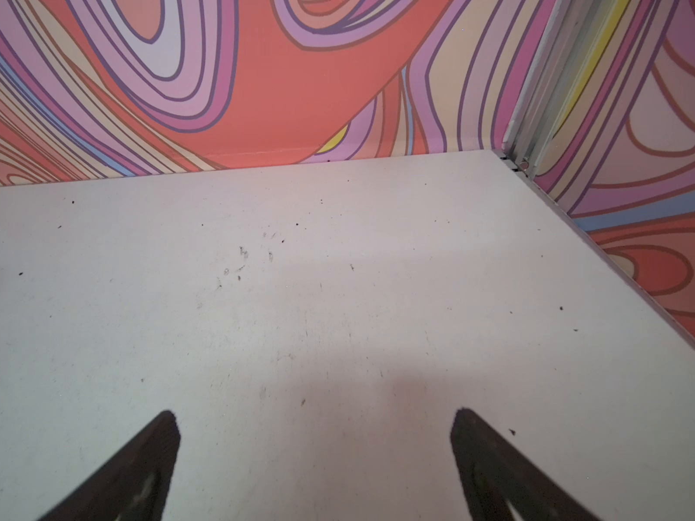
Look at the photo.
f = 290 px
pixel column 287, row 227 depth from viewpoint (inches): 11.5
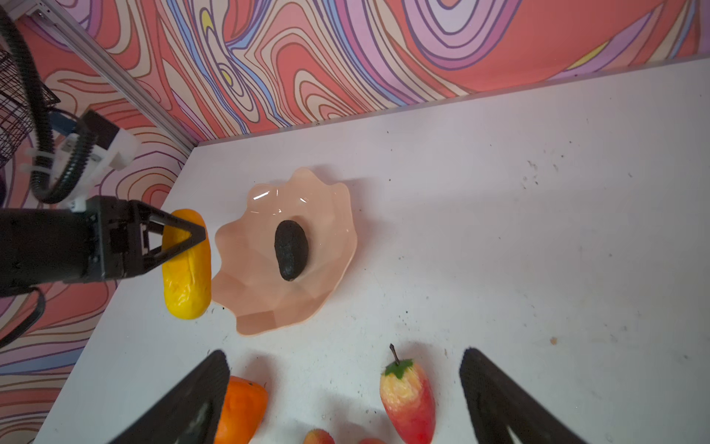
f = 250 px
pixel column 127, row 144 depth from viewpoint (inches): 10.2
